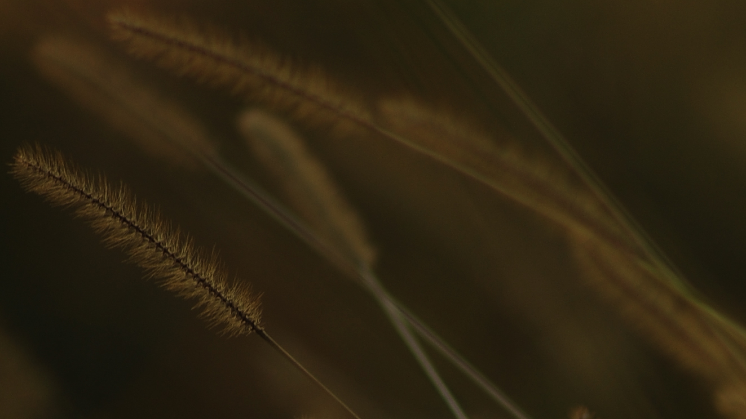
The foxtail grass spike @ (245, 71) lies at roughly 37.5 centimeters from the camera.
